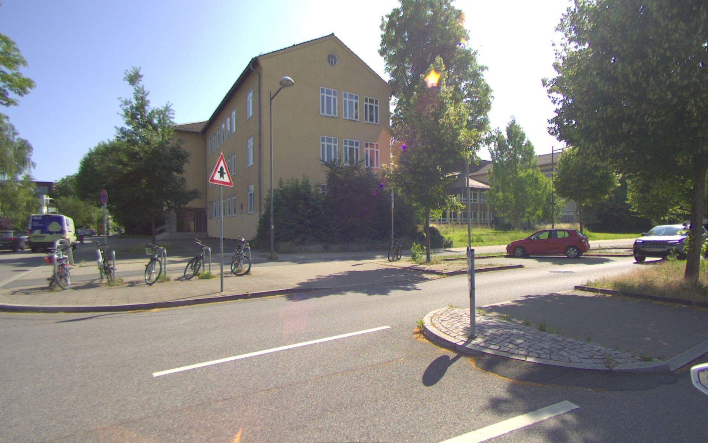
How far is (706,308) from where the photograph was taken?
6.05 metres

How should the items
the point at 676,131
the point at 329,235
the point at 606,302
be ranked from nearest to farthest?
the point at 606,302 → the point at 676,131 → the point at 329,235

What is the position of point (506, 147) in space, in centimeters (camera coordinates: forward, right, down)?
(4535, 1865, -925)

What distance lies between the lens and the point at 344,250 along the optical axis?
19.3 metres

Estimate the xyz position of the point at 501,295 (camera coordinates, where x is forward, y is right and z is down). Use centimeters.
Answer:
(735, 293, 138)

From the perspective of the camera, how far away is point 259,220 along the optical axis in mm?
22588

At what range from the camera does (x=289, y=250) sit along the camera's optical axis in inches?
746

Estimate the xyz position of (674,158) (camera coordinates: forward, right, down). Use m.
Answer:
(7.64, 6.70, -1.33)

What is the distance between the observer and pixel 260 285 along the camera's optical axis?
876 cm

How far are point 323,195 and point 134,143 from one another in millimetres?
11149

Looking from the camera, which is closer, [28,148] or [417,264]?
[417,264]

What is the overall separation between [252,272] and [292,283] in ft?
8.17

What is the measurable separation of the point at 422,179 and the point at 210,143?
34121 millimetres

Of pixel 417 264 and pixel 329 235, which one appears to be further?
pixel 329 235

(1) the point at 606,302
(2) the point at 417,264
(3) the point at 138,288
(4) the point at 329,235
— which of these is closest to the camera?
(1) the point at 606,302

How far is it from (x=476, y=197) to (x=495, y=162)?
2338cm

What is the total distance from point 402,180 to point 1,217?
4153 cm

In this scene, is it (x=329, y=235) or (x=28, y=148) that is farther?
(x=28, y=148)

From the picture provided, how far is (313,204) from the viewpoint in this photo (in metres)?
21.1

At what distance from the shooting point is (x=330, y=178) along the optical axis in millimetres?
22441

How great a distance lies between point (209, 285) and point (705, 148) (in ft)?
37.9

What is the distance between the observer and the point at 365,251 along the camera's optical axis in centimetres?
1903

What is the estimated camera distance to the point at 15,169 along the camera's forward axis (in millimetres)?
41342
